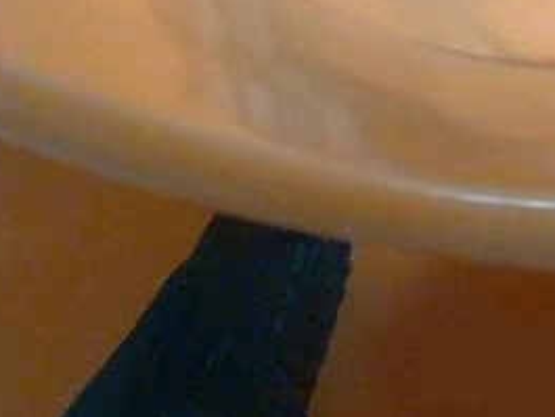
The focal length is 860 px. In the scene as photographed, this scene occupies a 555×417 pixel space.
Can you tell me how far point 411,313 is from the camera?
93mm

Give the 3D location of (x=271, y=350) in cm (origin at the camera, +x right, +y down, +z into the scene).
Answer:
(0.0, 1.2, 7.3)

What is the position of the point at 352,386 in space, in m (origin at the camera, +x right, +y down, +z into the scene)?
(0.008, 0.019, 0.090)

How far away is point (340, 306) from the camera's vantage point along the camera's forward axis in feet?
0.31

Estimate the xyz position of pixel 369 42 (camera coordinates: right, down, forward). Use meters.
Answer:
(0.010, -0.018, 0.094)

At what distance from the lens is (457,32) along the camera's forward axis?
10.3 cm

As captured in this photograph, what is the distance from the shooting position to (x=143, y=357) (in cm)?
6.8

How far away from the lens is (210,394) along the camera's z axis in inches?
2.60

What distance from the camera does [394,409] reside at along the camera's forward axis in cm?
8.8

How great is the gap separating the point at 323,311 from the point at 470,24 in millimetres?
44

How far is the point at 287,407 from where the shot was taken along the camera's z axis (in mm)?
76

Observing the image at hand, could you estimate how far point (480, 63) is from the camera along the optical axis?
97 mm

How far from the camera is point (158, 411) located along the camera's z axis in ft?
0.21
